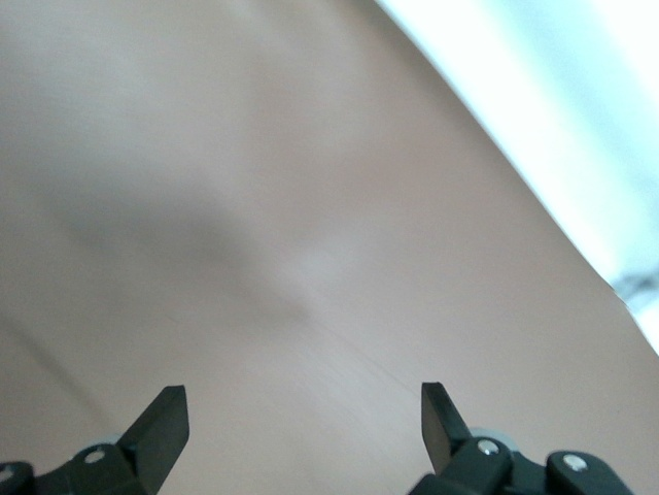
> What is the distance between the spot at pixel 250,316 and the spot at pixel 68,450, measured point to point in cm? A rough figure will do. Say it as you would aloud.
sixteen centimetres
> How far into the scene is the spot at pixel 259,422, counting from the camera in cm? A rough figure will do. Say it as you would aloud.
thirty-two centimetres
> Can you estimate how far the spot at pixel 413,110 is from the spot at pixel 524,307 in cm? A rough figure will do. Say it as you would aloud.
twenty-one centimetres
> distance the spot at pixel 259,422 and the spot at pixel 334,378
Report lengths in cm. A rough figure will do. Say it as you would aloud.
seven centimetres
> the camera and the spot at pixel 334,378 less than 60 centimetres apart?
yes
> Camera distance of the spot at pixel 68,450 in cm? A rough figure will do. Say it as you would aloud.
thirty centimetres
